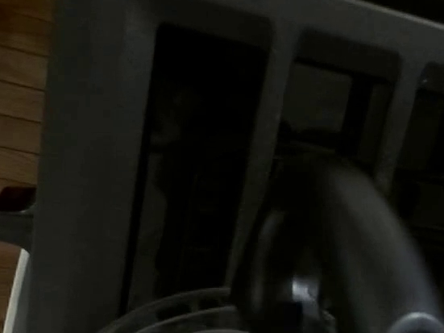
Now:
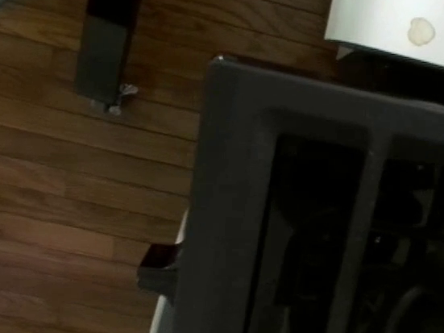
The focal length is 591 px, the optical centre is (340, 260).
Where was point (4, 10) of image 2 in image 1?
out of view
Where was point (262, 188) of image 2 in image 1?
[139, 94]
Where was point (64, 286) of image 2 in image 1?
out of view
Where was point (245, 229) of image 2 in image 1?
[120, 148]
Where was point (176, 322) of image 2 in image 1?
[33, 278]
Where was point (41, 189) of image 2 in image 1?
out of view
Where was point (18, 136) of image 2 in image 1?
out of view
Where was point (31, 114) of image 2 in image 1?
out of view
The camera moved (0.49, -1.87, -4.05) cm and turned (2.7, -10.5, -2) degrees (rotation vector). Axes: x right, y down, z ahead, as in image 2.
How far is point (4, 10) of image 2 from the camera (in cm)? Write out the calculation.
Same point in image 1: out of view, so can't triangulate
Depth ≈ 109.4 cm
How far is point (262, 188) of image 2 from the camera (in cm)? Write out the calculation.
Same point in image 1: (139, 94)
Lens distortion: small
Corrected for the turn = (139, 94) rotated by (-2.7, 10.5, 2) degrees = (261, 125)
Shift in y = 125 - 188 = -63 px
Pixels from centre = 125 - 260 = -135 px
Depth = (focal length · move down - pixels from centre · move ahead) / shift = (591 · (-1.87) - (-135) · (-4.05)) / (-63) = (-1105.17 - 546.75) / (-63) = -1651.92 / (-63) = 26.2 cm
